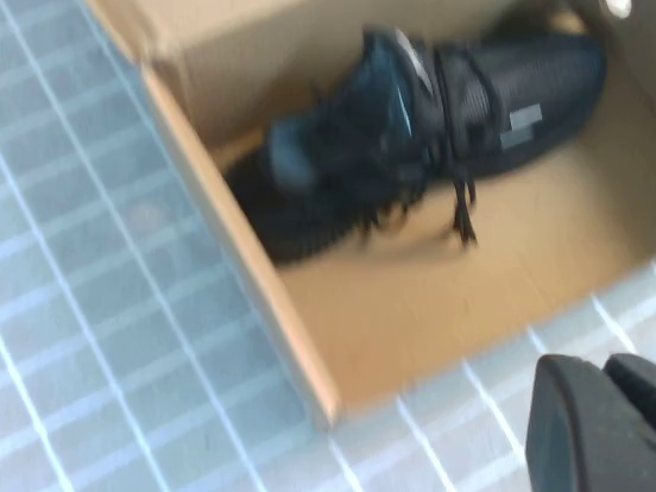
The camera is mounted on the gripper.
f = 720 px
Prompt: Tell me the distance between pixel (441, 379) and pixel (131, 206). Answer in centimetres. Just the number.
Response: 22.9

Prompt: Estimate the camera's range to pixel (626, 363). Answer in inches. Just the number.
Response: 4.2

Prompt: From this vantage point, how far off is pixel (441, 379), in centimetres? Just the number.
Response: 44.3

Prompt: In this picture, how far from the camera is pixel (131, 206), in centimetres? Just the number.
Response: 47.4

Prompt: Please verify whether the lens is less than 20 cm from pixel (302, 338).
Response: No

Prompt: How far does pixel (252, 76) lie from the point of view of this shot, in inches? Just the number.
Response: 16.3

